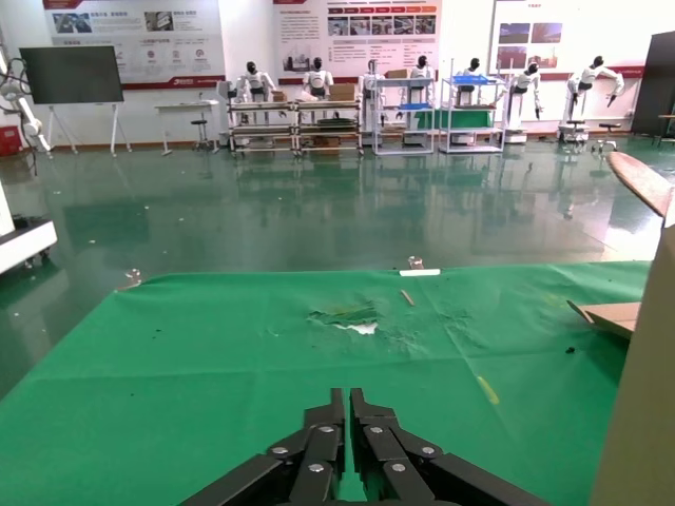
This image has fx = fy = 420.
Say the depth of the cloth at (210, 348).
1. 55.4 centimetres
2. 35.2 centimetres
1. 55.4 centimetres
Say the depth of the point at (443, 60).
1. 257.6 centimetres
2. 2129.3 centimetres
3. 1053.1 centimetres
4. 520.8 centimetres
4. 520.8 centimetres
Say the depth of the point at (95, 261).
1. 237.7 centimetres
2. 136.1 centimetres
1. 237.7 centimetres
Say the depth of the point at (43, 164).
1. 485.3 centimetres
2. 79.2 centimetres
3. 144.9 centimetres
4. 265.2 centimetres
1. 485.3 centimetres
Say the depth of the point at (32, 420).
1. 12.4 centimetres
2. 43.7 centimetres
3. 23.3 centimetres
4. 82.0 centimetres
2. 43.7 centimetres
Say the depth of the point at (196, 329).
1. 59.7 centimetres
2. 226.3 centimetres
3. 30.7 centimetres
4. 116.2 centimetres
1. 59.7 centimetres
